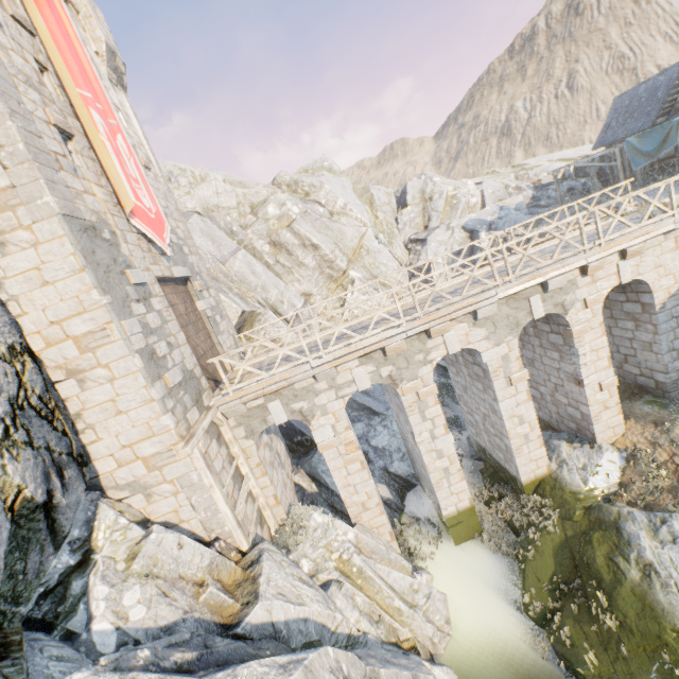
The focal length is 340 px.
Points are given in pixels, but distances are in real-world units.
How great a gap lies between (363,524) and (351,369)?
18.1ft

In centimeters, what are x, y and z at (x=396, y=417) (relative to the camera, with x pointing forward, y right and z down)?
(1443, 241, 331)

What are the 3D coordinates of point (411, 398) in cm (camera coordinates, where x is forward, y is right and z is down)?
(1089, 230, 189)

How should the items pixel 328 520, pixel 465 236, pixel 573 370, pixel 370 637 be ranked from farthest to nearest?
pixel 465 236 > pixel 573 370 > pixel 328 520 > pixel 370 637

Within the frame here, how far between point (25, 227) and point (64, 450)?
14.4 feet

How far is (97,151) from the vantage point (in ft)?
29.3

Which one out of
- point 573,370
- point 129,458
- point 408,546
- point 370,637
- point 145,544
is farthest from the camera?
point 408,546

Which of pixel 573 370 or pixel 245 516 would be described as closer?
pixel 245 516

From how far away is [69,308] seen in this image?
6949mm

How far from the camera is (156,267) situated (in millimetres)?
10172

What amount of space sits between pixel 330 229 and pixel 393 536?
22035mm

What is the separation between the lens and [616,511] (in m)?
9.88

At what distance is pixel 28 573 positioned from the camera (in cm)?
467

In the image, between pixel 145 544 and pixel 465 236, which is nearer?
pixel 145 544

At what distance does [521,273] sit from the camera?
1026 cm

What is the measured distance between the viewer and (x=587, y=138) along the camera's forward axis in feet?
210

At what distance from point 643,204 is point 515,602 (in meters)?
15.4

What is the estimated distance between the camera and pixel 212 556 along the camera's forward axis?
7262 millimetres

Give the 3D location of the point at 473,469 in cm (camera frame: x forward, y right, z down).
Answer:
(1517, 600, 581)

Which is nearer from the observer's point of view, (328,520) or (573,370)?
(328,520)

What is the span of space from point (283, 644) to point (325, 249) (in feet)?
74.7

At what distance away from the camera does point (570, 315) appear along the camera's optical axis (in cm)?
1098

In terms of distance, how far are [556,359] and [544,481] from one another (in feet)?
14.3
